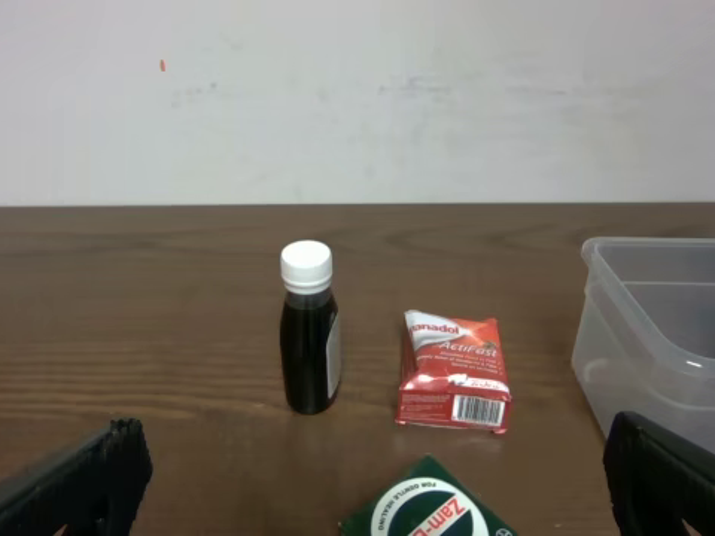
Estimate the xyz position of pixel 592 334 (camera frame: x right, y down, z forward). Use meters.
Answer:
(0.156, 0.044, 0.318)

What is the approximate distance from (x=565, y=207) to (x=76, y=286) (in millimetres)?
559

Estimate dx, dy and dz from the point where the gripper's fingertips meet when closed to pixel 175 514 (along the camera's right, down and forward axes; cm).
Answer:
(-10.0, 10.0, 16.8)

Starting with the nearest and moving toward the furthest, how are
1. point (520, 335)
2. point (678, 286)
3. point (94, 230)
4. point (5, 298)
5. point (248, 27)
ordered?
1. point (678, 286)
2. point (520, 335)
3. point (5, 298)
4. point (248, 27)
5. point (94, 230)

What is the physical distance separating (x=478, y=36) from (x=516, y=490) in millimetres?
450

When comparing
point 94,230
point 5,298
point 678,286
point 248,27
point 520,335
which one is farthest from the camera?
point 94,230

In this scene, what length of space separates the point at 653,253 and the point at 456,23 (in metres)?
0.337

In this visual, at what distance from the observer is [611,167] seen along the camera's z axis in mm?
595

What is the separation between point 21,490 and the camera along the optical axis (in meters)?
0.065

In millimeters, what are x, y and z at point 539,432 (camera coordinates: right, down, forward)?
(117, 106, 307)

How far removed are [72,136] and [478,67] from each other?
1.564 feet

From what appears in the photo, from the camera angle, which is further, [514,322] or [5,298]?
[5,298]

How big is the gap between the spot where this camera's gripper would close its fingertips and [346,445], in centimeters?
22.0

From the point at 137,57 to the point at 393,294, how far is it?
14.94 inches

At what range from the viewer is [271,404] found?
0.331 meters

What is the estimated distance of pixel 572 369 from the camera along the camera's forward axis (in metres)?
0.357

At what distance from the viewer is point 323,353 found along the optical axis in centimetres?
29.9

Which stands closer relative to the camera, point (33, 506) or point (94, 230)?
point (33, 506)

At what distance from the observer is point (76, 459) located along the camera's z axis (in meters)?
0.075

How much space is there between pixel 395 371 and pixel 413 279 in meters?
0.132

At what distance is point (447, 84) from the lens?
0.542 m

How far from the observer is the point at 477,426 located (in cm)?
30.6

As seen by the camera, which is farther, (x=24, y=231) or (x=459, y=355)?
(x=24, y=231)

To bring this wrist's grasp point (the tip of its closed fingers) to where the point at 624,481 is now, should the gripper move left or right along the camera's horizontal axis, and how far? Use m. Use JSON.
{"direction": "right", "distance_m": 0.049}

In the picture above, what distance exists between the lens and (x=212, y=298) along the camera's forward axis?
0.442 meters

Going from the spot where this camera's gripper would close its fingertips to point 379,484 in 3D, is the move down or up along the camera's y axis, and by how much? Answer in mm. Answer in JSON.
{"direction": "down", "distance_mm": 91}

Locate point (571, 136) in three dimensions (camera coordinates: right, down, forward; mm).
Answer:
(256, -158, 574)
